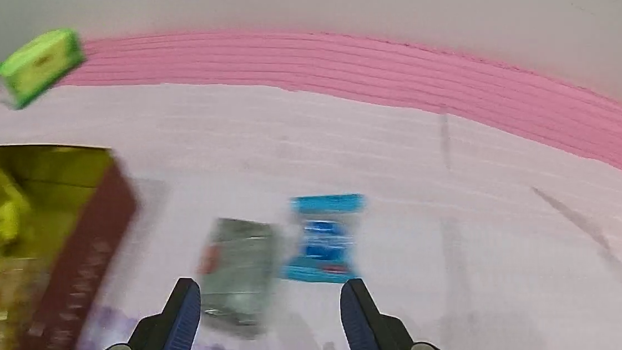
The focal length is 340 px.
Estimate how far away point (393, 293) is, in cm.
18.3
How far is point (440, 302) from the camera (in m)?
0.174
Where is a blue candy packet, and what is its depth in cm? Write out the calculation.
Position in the image: (322, 258)
Opposite edges: (319, 281), (327, 195)
Span in the image = √((327 - 319)² + (281 - 195)²) = 86 px
Physical span ≈ 5.1 cm
Depth = focal length × physical span / span in the image = 340 × 5.1 / 86 = 20.2 cm
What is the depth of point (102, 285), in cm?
19.8
